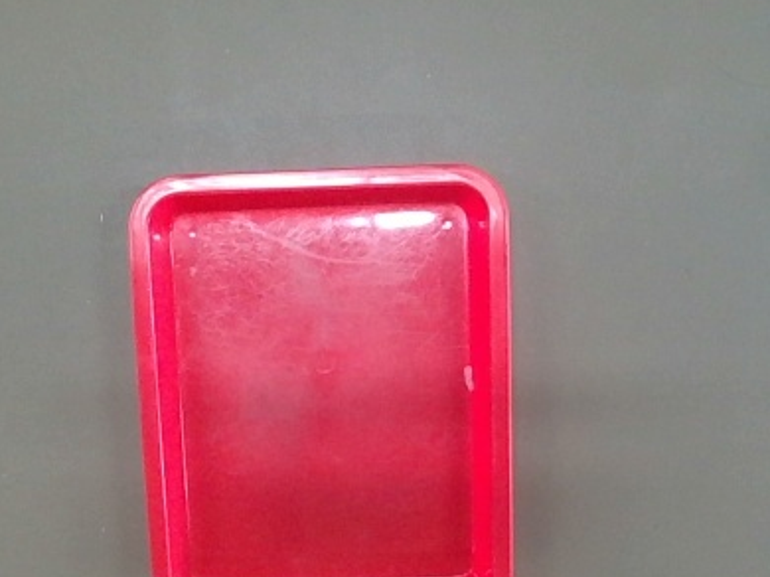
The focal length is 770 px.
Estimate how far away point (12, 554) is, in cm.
59.4
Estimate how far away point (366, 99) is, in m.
0.551
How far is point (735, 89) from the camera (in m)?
0.547
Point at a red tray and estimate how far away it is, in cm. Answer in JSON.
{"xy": [320, 313], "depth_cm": 56.8}
